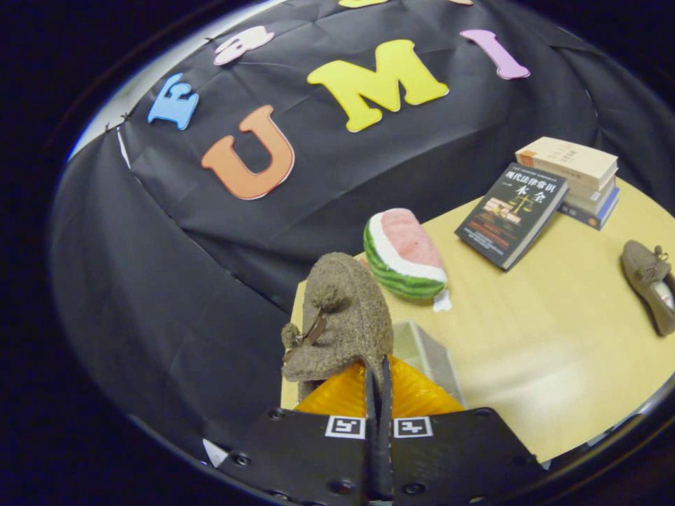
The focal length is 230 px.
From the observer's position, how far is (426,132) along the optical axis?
0.555 metres

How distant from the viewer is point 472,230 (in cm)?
45.6

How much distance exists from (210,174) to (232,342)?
2.457ft

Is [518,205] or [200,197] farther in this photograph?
[200,197]

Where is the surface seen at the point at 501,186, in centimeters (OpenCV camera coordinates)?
(38.8, -19.4, 42.2)

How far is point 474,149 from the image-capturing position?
55.7 cm

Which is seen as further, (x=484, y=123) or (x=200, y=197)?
(x=200, y=197)

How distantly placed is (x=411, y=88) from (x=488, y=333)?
2.470 ft

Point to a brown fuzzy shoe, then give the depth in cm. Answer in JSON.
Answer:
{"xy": [339, 316], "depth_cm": 15.3}

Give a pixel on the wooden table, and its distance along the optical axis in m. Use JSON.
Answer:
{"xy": [564, 337], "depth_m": 0.190}

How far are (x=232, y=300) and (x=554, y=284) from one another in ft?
3.478

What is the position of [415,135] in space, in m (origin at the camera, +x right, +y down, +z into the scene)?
(0.214, -0.414, 0.568)

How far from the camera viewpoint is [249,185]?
721 mm

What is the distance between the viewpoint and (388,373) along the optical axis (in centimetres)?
10.5

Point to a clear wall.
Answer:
(427, 351)

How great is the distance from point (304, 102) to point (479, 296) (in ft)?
2.504

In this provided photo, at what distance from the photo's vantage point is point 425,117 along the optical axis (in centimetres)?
52.5

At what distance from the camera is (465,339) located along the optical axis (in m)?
0.329

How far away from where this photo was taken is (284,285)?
0.987 m

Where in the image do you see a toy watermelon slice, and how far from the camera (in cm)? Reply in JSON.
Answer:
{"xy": [402, 256], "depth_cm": 42.6}

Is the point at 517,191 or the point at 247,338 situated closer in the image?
the point at 517,191

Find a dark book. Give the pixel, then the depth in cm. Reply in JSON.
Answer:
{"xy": [511, 214], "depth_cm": 37.5}
